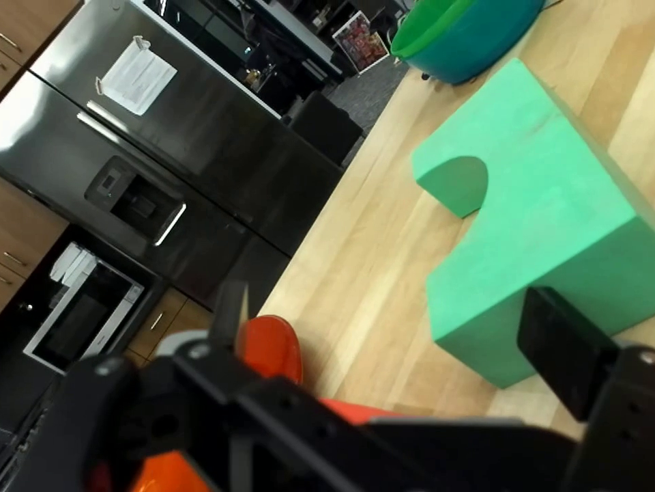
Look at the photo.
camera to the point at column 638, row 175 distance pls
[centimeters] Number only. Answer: 20.8
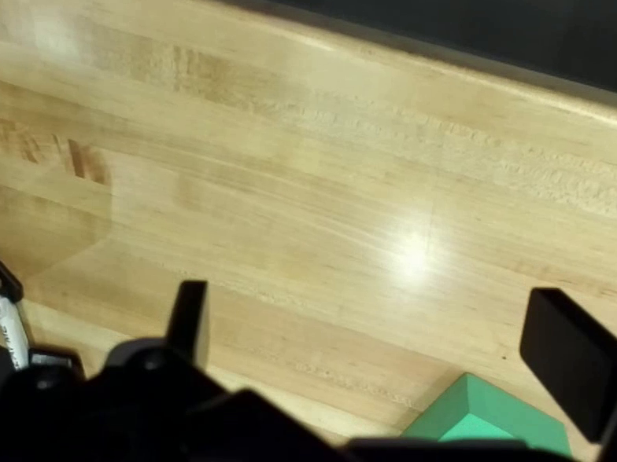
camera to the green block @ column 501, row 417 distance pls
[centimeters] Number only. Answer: 37.0
